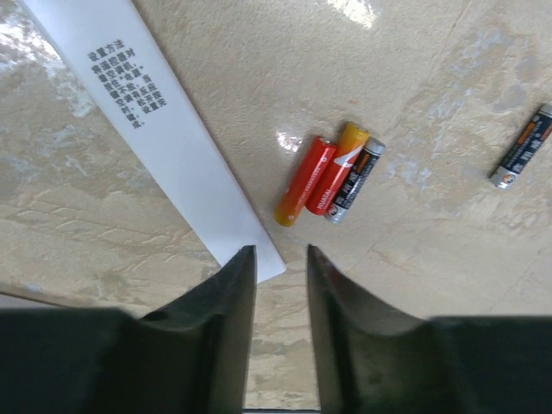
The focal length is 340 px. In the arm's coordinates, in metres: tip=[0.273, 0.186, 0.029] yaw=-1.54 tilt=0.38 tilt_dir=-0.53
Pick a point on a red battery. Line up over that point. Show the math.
Red battery: pixel (319, 155)
Going straight down, the gripper lands at: (271, 225)
Gap right in the image ≈ 0.019 m
Gap up in the image ≈ 0.040 m
Image right, in the arm's axes = (cos(yaw), sin(yaw)) = (cos(-1.54), sin(-1.54)) = (0.031, -1.000)
Image up, in the arm's axes = (-sin(yaw), cos(yaw)) = (1.000, 0.031)
Move = gap right × image right + gap up × image up = 0.019 × (0.031, -1.000) + 0.040 × (1.000, 0.031) = (0.041, -0.018) m
Target = tip + move = (0.273, 0.186) + (0.041, -0.018) = (0.314, 0.168) m
Length of the move = √(0.041² + (-0.018)²) = 0.045 m
Already lined up (within 0.02 m)? 0.045 ≥ 0.02, so no
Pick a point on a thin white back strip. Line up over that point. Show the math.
Thin white back strip: pixel (102, 39)
Going straight down, the gripper lands at: (271, 225)
Gap right in the image ≈ -0.055 m
Gap up in the image ≈ 0.085 m
Image right, in the arm's axes = (cos(yaw), sin(yaw)) = (cos(-1.54), sin(-1.54)) = (0.031, -1.000)
Image up, in the arm's axes = (-sin(yaw), cos(yaw)) = (1.000, 0.031)
Move = gap right × image right + gap up × image up = -0.055 × (0.031, -1.000) + 0.085 × (1.000, 0.031) = (0.083, 0.058) m
Target = tip + move = (0.273, 0.186) + (0.083, 0.058) = (0.356, 0.244) m
Length of the move = √(0.083² + 0.058²) = 0.101 m
Already lined up (within 0.02 m)? 0.101 ≥ 0.02, so no
